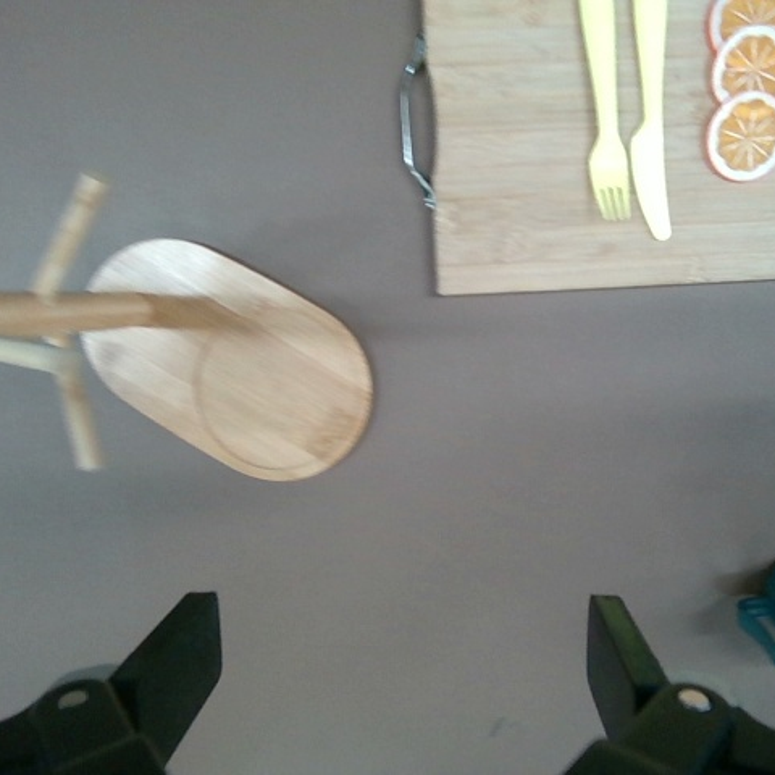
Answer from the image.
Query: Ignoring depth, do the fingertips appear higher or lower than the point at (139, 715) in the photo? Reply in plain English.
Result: In the photo, the fingertips appear higher than the point at (139, 715).
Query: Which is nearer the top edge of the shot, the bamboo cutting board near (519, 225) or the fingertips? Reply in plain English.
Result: The bamboo cutting board near (519, 225) is nearer the top of the shot than the fingertips.
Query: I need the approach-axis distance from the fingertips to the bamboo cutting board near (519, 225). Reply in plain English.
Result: Something like 29.1 cm.
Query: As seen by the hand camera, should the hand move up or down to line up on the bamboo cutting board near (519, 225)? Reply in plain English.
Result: The answer is up.
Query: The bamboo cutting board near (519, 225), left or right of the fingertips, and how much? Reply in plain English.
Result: Just about 6.3 cm to the right.
